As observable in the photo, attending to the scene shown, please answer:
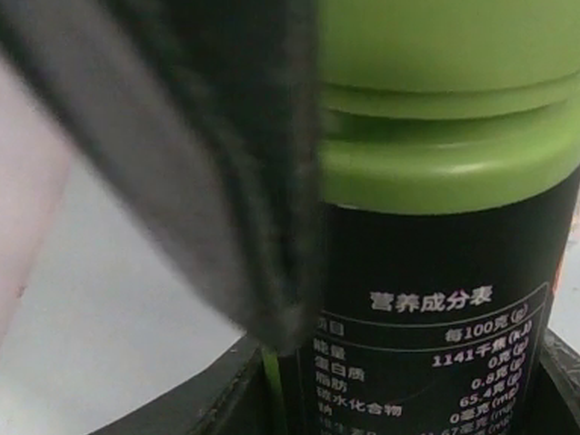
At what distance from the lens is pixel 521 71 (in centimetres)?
6.6

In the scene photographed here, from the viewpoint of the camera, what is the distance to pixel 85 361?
1.702 feet

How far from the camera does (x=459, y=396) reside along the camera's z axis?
0.09 m

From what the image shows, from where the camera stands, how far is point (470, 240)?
2.98 inches

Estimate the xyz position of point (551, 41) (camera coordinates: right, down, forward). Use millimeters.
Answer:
(27, -18, 65)

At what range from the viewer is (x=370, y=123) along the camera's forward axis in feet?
0.23

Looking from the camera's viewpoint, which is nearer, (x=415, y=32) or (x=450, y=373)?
(x=415, y=32)

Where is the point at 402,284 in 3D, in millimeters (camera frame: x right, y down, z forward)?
(14, 8, 79)

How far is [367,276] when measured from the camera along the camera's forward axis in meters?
0.08

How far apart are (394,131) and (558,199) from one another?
0.081 ft

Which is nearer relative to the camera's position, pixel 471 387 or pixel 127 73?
pixel 127 73

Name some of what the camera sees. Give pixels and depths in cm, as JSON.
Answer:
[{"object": "bottle", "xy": [435, 267], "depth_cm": 7.8}]

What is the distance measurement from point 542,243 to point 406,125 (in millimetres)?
27

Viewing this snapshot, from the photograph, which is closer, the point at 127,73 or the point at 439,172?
the point at 127,73

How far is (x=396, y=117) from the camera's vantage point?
0.229ft

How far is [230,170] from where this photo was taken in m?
0.04

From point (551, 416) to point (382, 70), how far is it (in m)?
0.07

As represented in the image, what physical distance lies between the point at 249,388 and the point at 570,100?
6.6 centimetres
